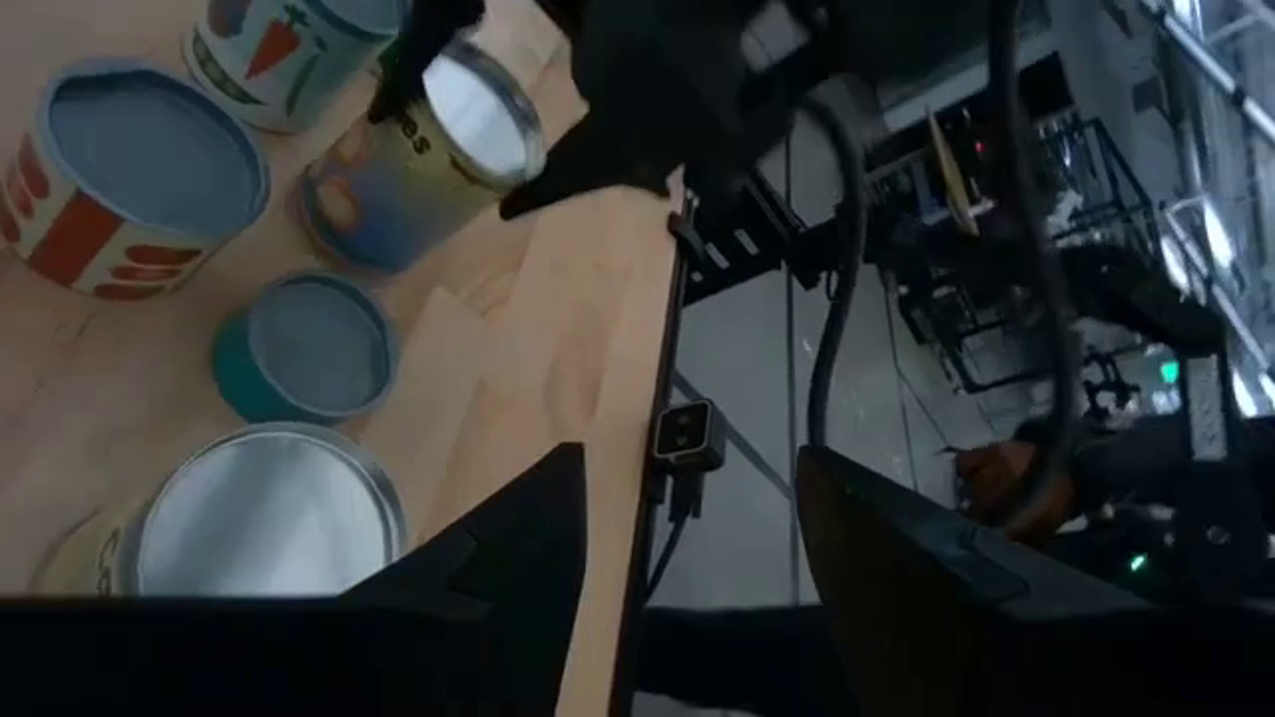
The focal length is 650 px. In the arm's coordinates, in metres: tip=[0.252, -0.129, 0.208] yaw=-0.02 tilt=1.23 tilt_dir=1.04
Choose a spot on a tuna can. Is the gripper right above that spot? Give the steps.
Tuna can: at (271, 518)
Spot straight below the gripper: (304, 597)
Gap right in the picture ≈ -0.015 m
Gap up in the picture ≈ 0.017 m
Picture right, in the arm's axes = (cos(yaw), sin(yaw)) = (cos(-0.02), sin(-0.02)) = (1.000, -0.020)
Picture up, in the arm's axes = (-sin(yaw), cos(yaw)) = (0.020, 1.000)
Move = gap right × picture right + gap up × picture up = -0.015 × (1.000, -0.020) + 0.017 × (0.020, 1.000) = (-0.015, 0.017) m
New position = tip + move = (0.252, -0.129) + (-0.015, 0.017) = (0.237, -0.112) m
Distance to move = √((-0.015)² + 0.017²) = 0.023 m
Lined up (within 0.02 m)? 0.023 ≥ 0.02, so no
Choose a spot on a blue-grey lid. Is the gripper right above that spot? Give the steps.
Blue-grey lid: at (144, 140)
Spot straight below the gripper: (304, 597)
Gap right in the picture ≈ -0.081 m
Gap up in the picture ≈ 0.139 m
Picture right, in the arm's axes = (cos(yaw), sin(yaw)) = (cos(-0.02), sin(-0.02)) = (1.000, -0.020)
Picture up, in the arm's axes = (-sin(yaw), cos(yaw)) = (0.020, 1.000)
Move = gap right × picture right + gap up × picture up = -0.081 × (1.000, -0.020) + 0.139 × (0.020, 1.000) = (-0.078, 0.141) m
New position = tip + move = (0.252, -0.129) + (-0.078, 0.141) = (0.174, 0.012) m
Distance to move = √((-0.078)² + 0.141²) = 0.161 m
Lined up (within 0.02 m)? 0.161 ≥ 0.02, so no
